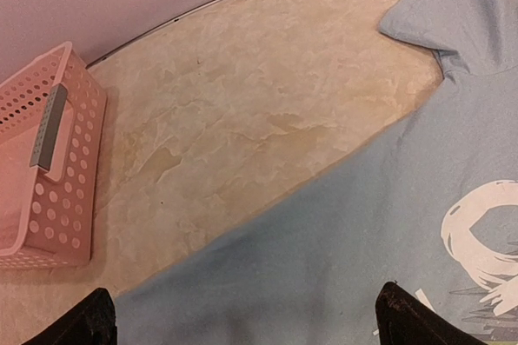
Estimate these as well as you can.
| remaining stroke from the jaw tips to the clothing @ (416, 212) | 78 mm |
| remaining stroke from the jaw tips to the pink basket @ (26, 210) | 76 mm |
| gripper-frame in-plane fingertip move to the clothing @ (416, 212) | Right 114 mm, down 24 mm |
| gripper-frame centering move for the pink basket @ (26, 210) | Left 146 mm, down 23 mm |
